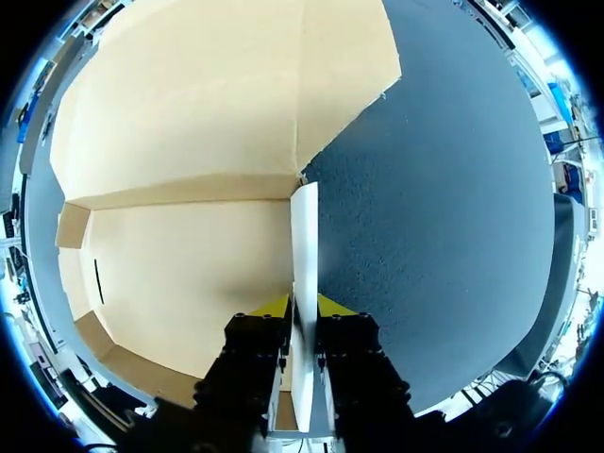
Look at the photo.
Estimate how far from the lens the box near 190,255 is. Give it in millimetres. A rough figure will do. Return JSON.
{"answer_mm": 107}

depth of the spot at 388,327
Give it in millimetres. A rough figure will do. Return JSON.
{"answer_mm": 115}

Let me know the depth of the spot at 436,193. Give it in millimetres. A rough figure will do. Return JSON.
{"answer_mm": 112}

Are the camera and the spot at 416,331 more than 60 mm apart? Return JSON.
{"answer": true}

